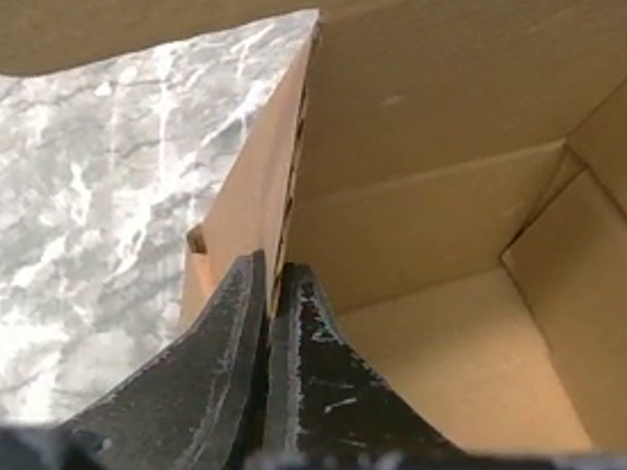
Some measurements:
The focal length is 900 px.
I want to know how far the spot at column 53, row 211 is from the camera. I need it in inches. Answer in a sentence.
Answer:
The depth of the spot at column 53, row 211 is 10 inches.
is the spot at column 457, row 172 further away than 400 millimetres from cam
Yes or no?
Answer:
No.
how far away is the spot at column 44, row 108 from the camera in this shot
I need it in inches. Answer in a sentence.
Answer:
Along the camera's viewing axis, the spot at column 44, row 108 is 11 inches out.
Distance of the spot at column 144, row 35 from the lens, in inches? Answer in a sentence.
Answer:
The spot at column 144, row 35 is at a depth of 4 inches.
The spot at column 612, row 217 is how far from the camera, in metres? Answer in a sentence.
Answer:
The estimated depth of the spot at column 612, row 217 from the camera is 0.23 metres.
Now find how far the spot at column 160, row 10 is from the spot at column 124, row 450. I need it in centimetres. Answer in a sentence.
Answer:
The spot at column 124, row 450 and the spot at column 160, row 10 are 5 centimetres apart.
